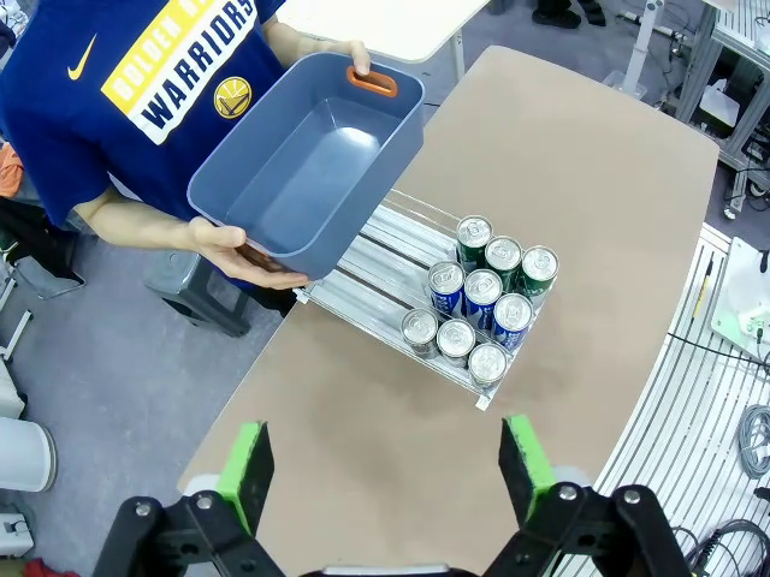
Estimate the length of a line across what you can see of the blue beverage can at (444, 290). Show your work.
True span ≈ 4.1 cm
Endpoints: (431, 290), (461, 290)
Span in pixels = 461 − 431 = 30 px
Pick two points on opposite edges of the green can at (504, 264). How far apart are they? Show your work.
True span ≈ 4.7 cm
Endpoints: (486, 264), (520, 264)
Span in pixels = 520 − 486 = 34 px
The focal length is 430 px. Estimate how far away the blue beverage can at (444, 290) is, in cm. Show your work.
Depth = focal length × true span / span in pixels = 430 × 4.1 / 30 = 58.8 cm
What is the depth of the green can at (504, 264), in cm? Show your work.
Depth = focal length × true span / span in pixels = 430 × 4.7 / 34 = 59.4 cm
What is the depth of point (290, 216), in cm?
55.4
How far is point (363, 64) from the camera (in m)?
0.497
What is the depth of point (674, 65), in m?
1.867
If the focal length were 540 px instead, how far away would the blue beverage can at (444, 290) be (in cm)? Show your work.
Depth = focal length × true span / span in pixels = 540 × 4.1 / 30 = 73.8 cm
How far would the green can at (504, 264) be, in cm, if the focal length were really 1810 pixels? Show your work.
Depth = focal length × true span / span in pixels = 1810 × 4.7 / 34 = 250.2 cm
